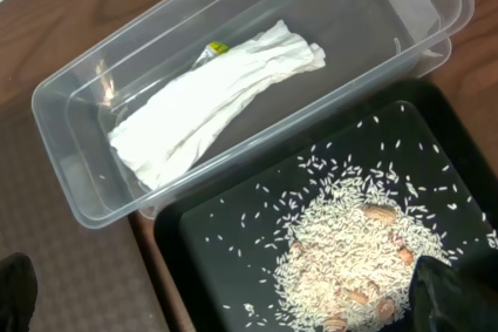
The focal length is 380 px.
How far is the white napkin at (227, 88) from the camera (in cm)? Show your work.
Real size ≈ 19.5 cm
Edges: (127, 165), (298, 35)
Size in pixels = √((298 - 127)² + (165 - 35)²) = 215 px
Depth = focal length × real size / size in pixels = 380 × 19.5 / 215 = 34.5 cm
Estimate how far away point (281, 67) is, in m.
0.341
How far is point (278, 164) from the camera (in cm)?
35.9
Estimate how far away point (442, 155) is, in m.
0.324
